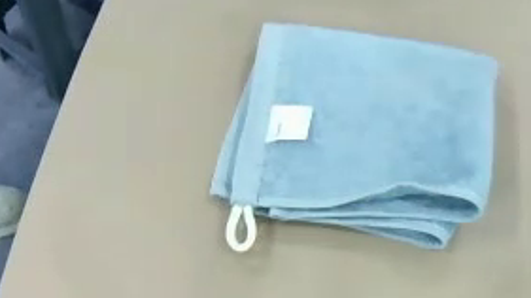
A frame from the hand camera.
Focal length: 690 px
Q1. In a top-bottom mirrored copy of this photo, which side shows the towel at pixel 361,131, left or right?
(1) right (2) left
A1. (1) right

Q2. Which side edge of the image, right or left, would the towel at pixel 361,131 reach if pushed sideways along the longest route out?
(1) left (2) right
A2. (1) left

